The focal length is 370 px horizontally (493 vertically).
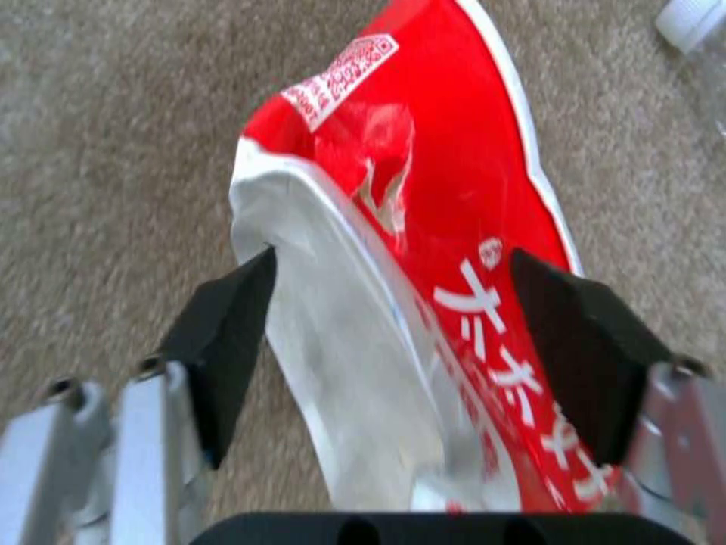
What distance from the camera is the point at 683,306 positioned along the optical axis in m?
0.157

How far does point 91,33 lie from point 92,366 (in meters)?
0.090

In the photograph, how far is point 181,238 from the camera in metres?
0.130

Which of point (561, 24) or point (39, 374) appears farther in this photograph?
point (561, 24)

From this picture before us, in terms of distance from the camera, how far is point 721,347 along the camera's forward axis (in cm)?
15.9

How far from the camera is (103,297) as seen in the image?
0.125m

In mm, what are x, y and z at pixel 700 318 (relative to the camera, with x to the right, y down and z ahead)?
(149, 15, 158)

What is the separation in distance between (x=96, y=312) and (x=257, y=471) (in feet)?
0.231

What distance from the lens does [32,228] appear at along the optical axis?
12.4 cm

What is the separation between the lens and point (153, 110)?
0.131 metres

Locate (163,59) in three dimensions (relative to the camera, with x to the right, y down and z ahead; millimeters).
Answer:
(-74, -59, 133)

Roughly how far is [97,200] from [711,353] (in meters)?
0.254

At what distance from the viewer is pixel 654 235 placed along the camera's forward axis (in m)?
0.157

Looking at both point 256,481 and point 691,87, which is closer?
point 256,481

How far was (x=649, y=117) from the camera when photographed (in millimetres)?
160

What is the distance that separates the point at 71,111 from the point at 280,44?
7.6 cm
